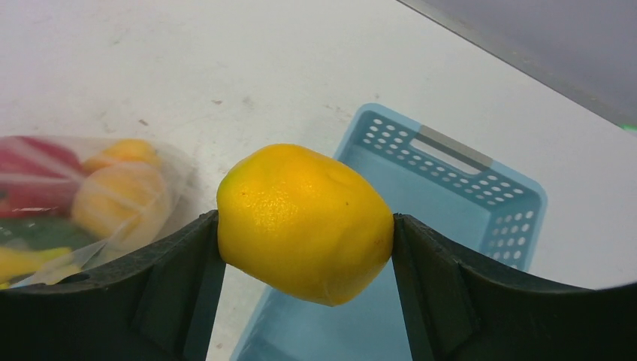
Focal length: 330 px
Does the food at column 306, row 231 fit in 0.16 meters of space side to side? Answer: Yes.
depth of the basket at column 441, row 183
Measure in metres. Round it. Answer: 0.40
